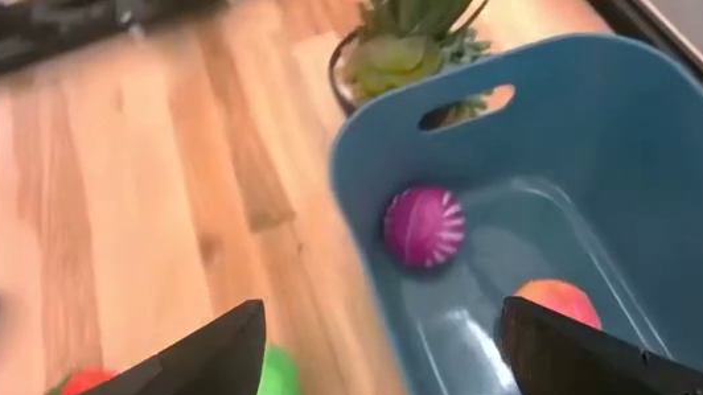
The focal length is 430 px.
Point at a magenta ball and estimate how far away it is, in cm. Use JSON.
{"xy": [423, 219], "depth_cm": 27.2}
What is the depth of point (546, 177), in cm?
30.9
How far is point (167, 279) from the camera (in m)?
0.331
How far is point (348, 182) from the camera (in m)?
0.232
